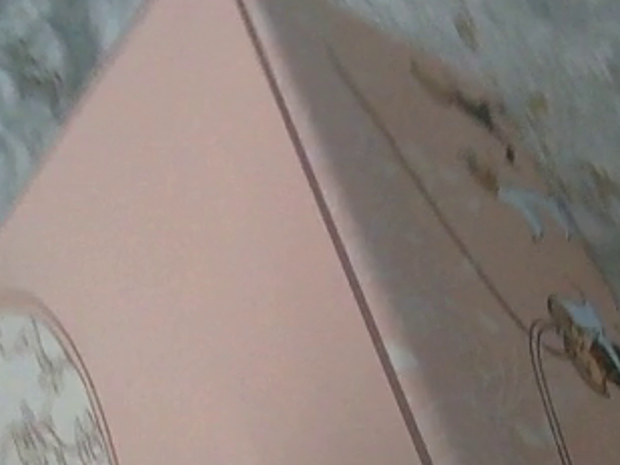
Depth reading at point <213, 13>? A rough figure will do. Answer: Roughly 14 cm from the viewpoint.
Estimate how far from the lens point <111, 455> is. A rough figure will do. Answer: Maybe 14 cm.
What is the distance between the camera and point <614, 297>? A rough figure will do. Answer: Approximately 16 cm.
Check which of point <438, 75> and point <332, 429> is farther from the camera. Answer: Point <438, 75> lies farther out.
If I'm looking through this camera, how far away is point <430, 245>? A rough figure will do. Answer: Close to 12 cm.
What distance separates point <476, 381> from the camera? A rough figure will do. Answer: Depth: 10 cm.
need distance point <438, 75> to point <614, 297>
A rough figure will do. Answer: Just about 6 cm.
